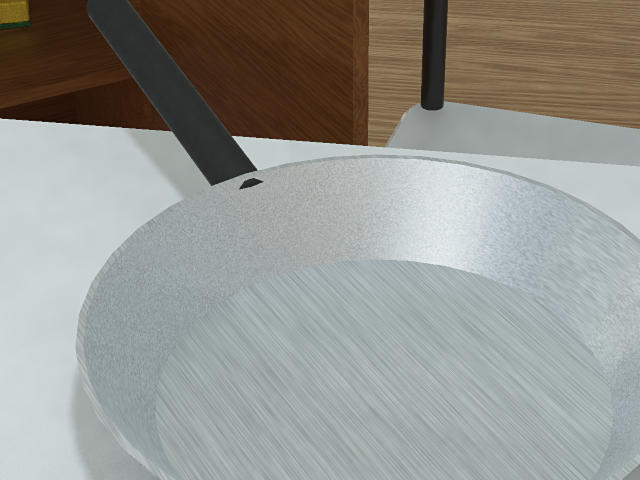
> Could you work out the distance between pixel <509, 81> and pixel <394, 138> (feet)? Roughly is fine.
4
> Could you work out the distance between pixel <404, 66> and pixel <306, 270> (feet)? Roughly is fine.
7
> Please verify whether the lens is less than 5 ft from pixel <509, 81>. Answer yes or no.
no
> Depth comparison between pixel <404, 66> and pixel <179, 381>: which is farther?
pixel <404, 66>
